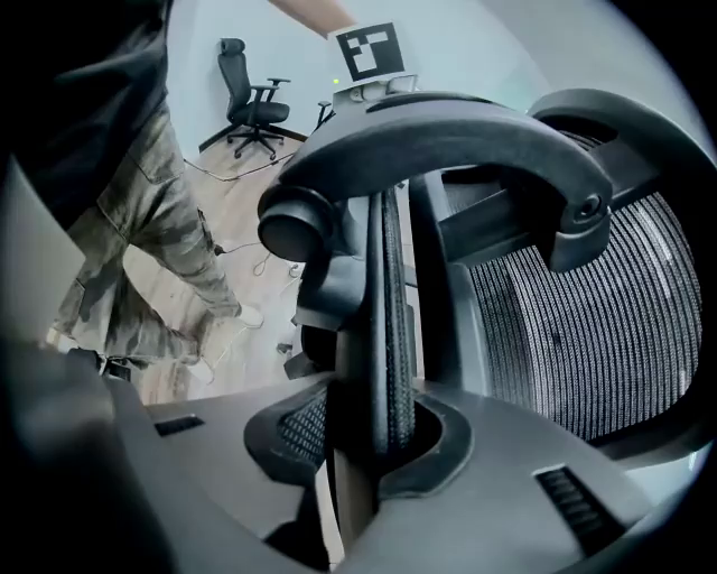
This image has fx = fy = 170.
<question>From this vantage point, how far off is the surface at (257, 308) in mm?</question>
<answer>963 millimeters</answer>
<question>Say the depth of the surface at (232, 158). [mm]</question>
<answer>1248 millimeters</answer>
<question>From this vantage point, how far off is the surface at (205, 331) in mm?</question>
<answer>770 millimeters</answer>
